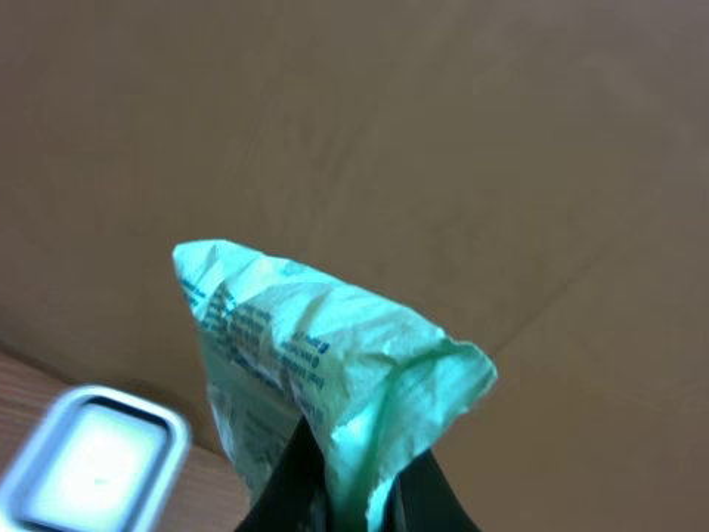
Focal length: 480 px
Which of the spot at pixel x=686, y=244 and the spot at pixel x=74, y=401 is at the greater distance from the camera? -> the spot at pixel x=74, y=401
how far apart the spot at pixel x=74, y=401 and the spot at pixel x=528, y=37 -> approximately 34.5 centimetres
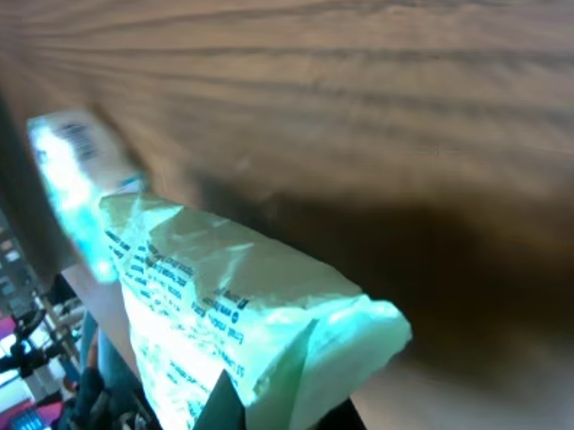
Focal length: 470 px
Which of the spot at pixel x=157, y=236 and the spot at pixel x=131, y=148 is at the greater distance from the camera? -> the spot at pixel x=131, y=148
how far apart the spot at pixel x=348, y=228 and the spot at pixel x=455, y=74 -> approximately 4.5 centimetres
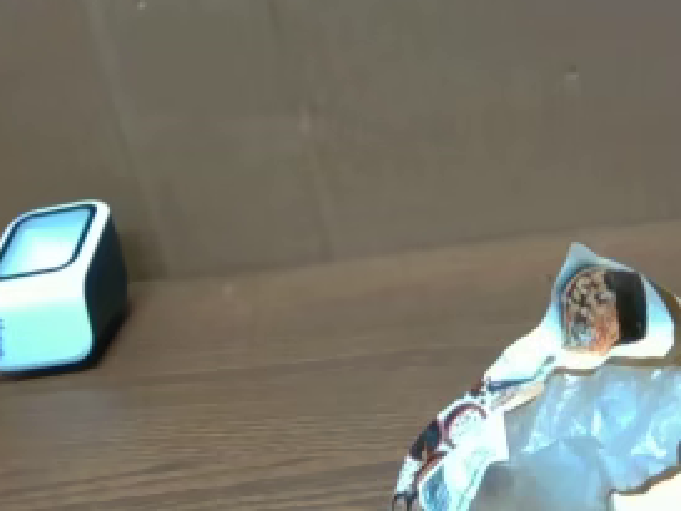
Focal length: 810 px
Which of the spot at pixel x=200, y=28 and the spot at pixel x=527, y=482 is at the greater distance from the camera? -> the spot at pixel x=200, y=28
how far apart the spot at pixel x=415, y=449 and the spot at pixel x=93, y=185 -> approximately 42.5 centimetres
